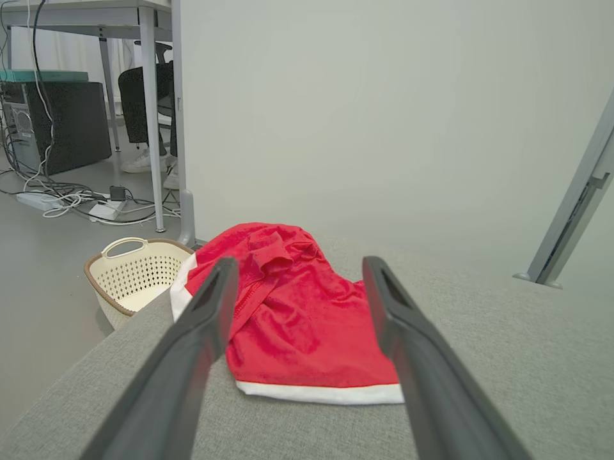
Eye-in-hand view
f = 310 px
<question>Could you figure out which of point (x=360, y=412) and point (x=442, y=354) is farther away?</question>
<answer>Point (x=360, y=412)</answer>
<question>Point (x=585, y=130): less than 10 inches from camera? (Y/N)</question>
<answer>N</answer>
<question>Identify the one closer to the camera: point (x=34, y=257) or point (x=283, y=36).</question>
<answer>Point (x=283, y=36)</answer>
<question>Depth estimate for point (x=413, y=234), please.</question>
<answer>31.7 inches</answer>
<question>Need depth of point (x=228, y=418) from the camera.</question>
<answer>8.4 inches</answer>
